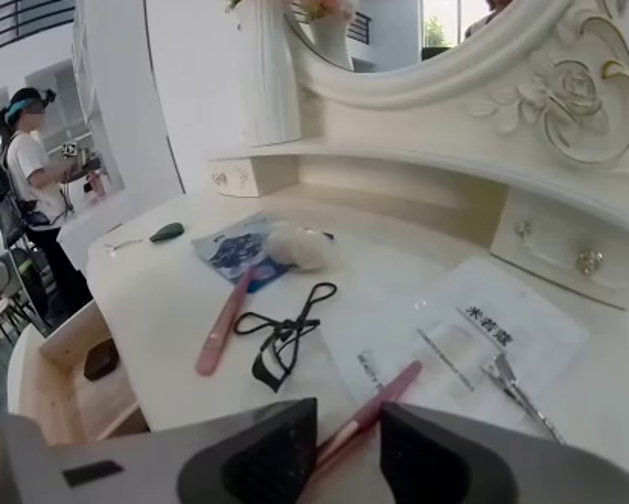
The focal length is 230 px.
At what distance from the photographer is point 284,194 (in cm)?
42.8

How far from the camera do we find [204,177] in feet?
2.834

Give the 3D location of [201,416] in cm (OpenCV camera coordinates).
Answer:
(-7.0, 9.2, 11.0)

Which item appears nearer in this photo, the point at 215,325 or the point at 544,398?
the point at 544,398

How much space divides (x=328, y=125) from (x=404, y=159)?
0.222 metres

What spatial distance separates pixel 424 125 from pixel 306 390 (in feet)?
1.130

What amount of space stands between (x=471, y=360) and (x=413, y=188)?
278mm

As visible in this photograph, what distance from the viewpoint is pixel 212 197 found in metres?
0.496

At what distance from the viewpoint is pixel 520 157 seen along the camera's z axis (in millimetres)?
211

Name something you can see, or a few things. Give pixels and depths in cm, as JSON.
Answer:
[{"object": "slim pink-red stick", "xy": [381, 395], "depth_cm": 9.9}]

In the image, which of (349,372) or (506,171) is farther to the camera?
(506,171)

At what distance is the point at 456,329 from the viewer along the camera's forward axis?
0.128 meters

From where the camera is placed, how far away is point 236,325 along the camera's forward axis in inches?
6.51

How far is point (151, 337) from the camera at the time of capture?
0.173m

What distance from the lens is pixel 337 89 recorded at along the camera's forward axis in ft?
1.101

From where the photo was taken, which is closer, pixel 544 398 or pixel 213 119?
pixel 544 398

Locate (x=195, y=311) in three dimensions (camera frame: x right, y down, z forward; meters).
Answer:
(-0.105, 0.048, 0.190)
